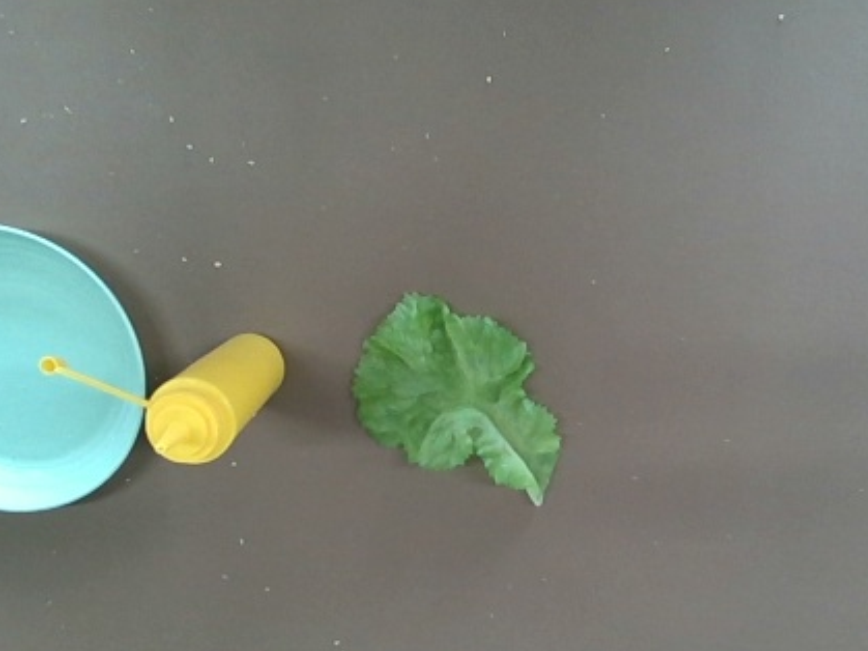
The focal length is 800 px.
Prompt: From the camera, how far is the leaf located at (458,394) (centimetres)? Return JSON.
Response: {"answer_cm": 55.5}

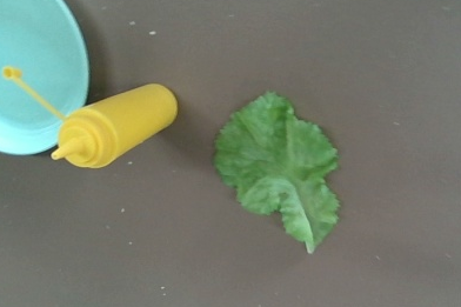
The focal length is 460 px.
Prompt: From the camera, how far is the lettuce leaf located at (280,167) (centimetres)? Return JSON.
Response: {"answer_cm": 46.3}

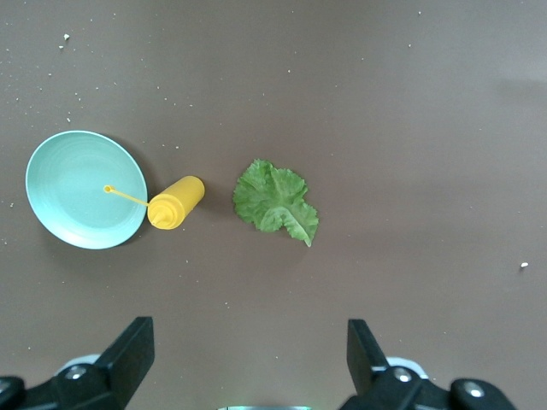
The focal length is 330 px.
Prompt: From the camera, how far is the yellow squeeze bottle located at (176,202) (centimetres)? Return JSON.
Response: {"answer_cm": 42.1}

